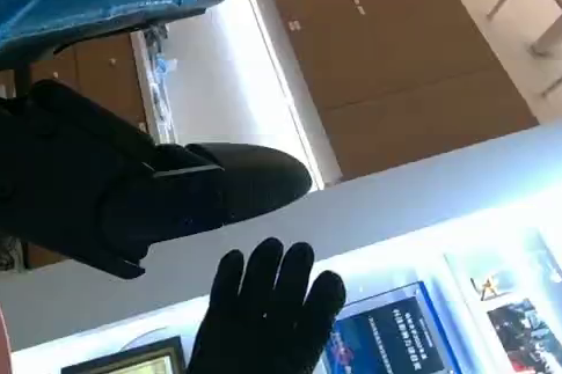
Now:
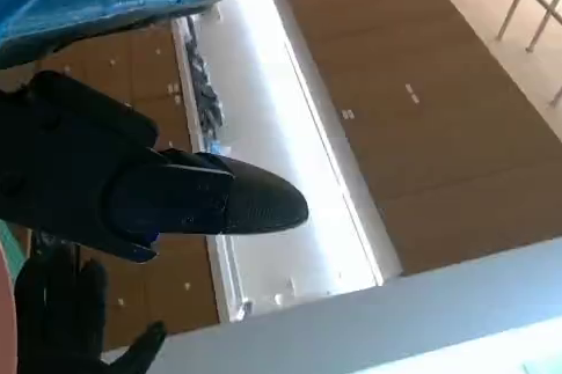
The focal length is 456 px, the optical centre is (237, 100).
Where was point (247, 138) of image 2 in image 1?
[193, 52]
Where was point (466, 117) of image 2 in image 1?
[409, 29]
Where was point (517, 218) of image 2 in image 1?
[448, 124]
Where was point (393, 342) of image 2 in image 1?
[331, 240]
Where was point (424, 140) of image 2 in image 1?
[368, 52]
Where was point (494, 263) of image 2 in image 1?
[426, 166]
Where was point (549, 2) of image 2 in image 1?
out of view
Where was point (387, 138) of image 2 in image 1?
[333, 50]
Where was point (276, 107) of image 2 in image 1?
[223, 18]
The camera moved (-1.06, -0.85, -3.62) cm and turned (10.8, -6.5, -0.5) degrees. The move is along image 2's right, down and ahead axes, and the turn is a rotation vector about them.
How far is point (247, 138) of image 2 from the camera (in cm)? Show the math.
Same point in image 1: (193, 52)
Lens distortion: small
With the camera's turn undone = (193, 52) rotated by (-10.8, 6.5, 0.5) degrees = (245, 138)
Shift in x = 245 − 247 = -2 px, too small to triangulate
Estimated depth ≈ 230.8 cm
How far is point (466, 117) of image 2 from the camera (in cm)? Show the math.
Same point in image 1: (409, 29)
Lens distortion: small
With the camera's turn undone = (409, 29) rotated by (-10.8, 6.5, 0.5) degrees = (469, 116)
Shift in x = 469 − 466 = 3 px, too small to triangulate
Estimated depth ≈ 195.5 cm
